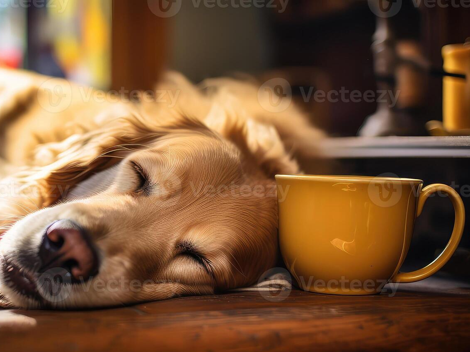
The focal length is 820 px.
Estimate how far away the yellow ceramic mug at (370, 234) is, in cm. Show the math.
Edges: (278, 234), (461, 237)
Physical size ≈ 12.3 cm
Size in the image = √((461 - 278)² + (237 - 234)²) = 183 px
Depth = focal length × physical size / size in the image = 820 × 12.3 / 183 = 55.1 cm
